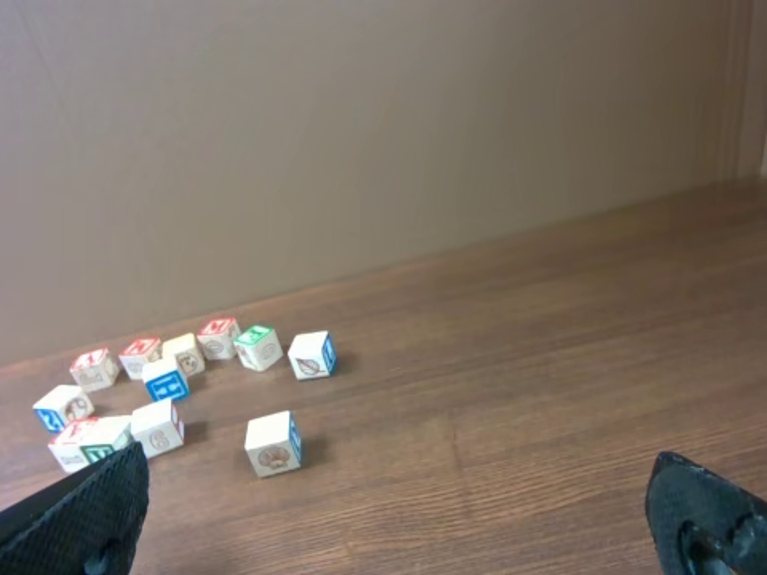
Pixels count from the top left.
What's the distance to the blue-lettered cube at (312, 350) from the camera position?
44.4 centimeters
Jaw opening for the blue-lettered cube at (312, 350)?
3.8 centimeters
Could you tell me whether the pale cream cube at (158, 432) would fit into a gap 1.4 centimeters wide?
nope
